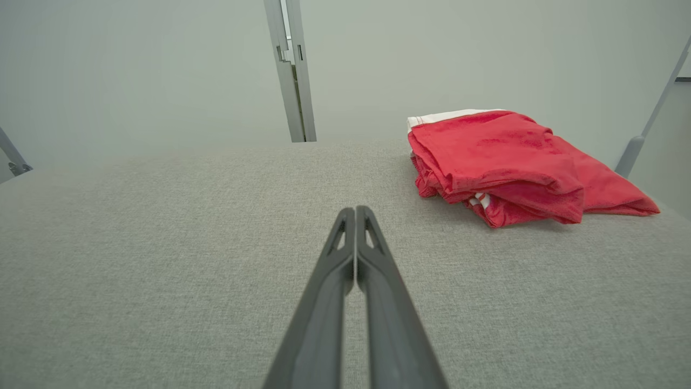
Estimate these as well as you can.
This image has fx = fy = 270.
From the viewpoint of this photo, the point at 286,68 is 0.694 m away.
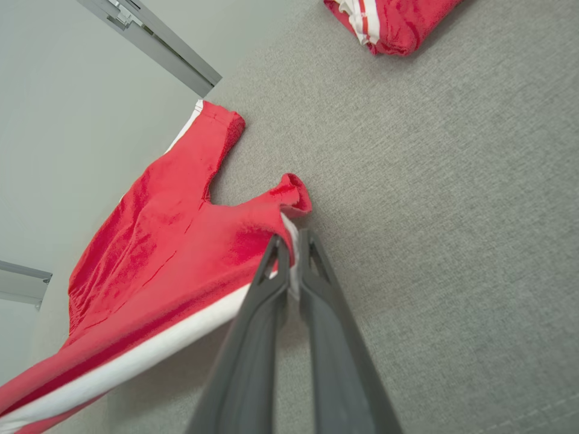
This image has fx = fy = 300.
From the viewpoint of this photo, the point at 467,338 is 0.148 m away.
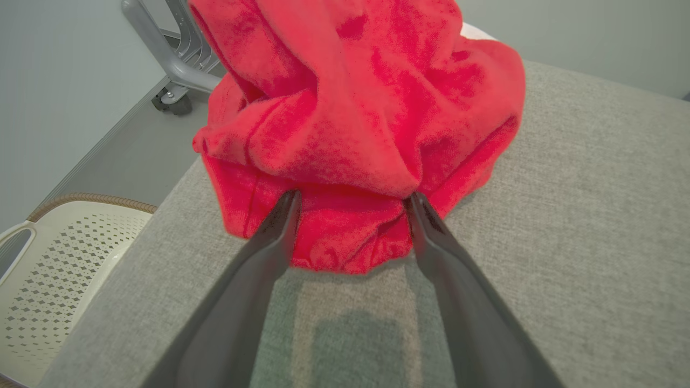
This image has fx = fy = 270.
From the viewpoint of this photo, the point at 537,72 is 0.191 m away.
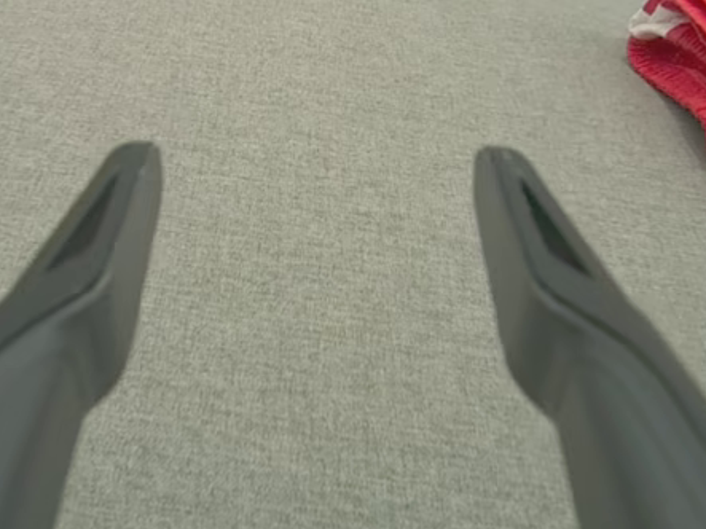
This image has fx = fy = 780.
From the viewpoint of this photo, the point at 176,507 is 0.196 m away.
